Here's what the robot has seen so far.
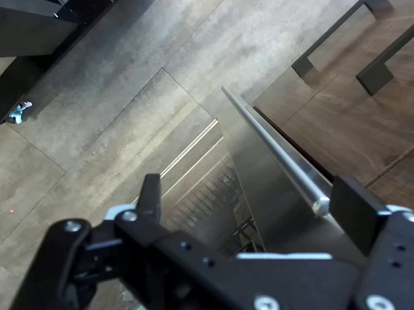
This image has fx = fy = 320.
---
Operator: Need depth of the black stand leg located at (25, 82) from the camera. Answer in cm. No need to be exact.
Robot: Around 76 cm
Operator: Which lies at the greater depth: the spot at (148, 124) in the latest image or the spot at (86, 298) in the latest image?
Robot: The spot at (148, 124) in the latest image
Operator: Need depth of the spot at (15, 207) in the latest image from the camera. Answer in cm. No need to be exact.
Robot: Around 104 cm
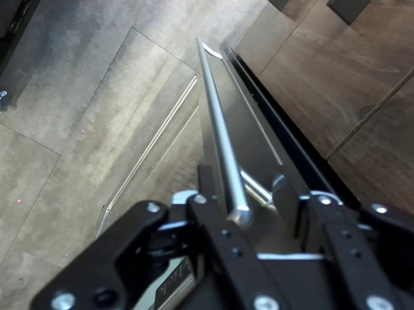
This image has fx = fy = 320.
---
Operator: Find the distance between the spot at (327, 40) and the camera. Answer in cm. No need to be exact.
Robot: Around 38 cm
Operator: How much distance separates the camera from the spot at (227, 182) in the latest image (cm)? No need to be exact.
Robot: Around 17 cm
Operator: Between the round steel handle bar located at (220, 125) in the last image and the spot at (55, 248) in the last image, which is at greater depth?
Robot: The spot at (55, 248) in the last image
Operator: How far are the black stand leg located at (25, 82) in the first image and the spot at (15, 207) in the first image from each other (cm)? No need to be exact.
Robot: Around 49 cm
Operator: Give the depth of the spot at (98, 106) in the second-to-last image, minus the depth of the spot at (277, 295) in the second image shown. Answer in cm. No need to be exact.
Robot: 87 cm
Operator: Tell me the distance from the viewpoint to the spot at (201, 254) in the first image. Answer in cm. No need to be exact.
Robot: Around 9 cm
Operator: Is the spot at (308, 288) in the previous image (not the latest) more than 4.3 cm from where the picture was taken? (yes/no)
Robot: Yes
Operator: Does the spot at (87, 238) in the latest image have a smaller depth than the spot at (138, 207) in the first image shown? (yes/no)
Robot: No
